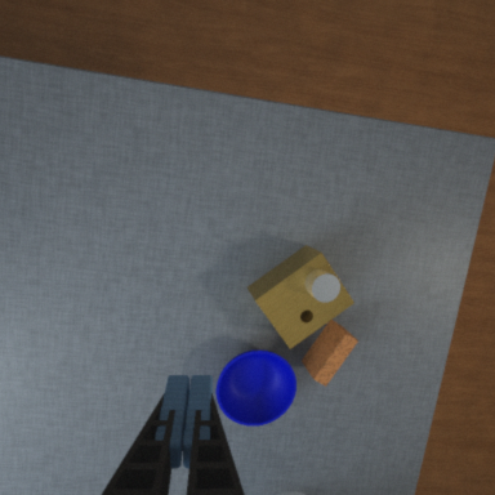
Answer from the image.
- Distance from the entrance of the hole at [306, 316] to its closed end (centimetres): 2.0 cm
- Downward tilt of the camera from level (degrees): 76 degrees
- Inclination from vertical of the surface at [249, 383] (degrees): 90 degrees
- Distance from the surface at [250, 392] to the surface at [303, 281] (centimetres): 15.1 cm
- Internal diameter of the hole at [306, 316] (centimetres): 1.3 cm
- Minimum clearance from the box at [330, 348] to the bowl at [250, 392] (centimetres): 1.5 cm
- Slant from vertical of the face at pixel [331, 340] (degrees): 1 degree
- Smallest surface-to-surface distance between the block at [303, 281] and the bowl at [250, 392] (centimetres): 1.6 cm
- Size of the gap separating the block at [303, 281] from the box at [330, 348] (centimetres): 2.5 cm
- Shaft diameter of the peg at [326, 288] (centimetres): 2.7 cm
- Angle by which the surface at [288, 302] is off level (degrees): 0 degrees
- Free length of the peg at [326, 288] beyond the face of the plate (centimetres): 1.9 cm
